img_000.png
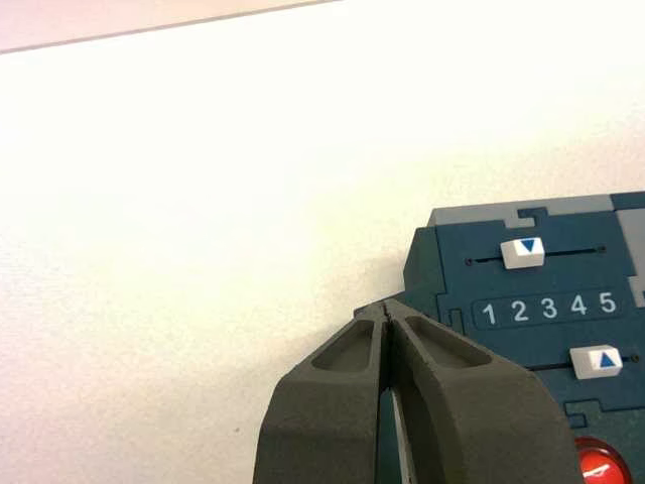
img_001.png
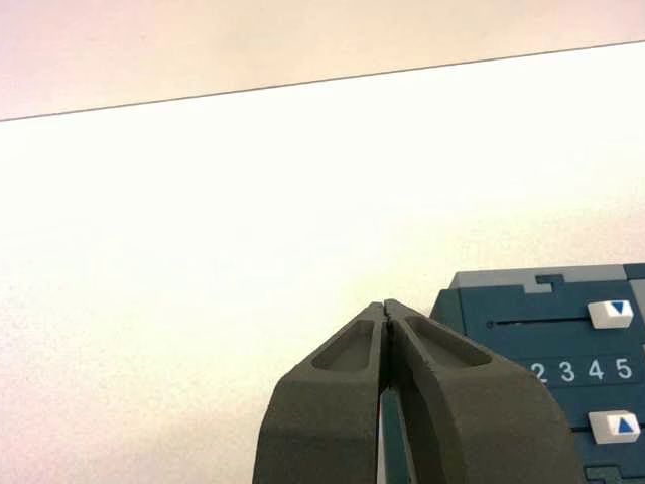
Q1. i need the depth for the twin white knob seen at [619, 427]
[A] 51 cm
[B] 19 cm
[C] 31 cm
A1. B

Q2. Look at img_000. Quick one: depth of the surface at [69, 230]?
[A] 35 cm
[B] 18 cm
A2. A

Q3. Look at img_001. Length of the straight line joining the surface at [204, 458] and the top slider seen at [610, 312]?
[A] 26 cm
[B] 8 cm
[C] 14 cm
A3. A

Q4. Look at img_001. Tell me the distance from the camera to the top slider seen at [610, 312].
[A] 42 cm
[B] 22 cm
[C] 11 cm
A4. B

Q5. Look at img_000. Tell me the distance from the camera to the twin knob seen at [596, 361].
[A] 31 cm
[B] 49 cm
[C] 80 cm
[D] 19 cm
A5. D

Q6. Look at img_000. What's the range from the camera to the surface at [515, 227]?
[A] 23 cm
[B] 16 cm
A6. A

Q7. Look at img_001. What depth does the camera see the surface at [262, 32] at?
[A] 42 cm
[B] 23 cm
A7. A

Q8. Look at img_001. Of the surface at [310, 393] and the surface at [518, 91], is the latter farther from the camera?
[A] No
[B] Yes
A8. B

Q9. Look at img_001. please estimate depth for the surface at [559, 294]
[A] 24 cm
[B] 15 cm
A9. A

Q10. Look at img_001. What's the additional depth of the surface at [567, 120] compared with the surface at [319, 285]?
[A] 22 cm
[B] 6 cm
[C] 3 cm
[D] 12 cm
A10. B

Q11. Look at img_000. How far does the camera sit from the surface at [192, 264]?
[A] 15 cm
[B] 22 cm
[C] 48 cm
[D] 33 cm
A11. D

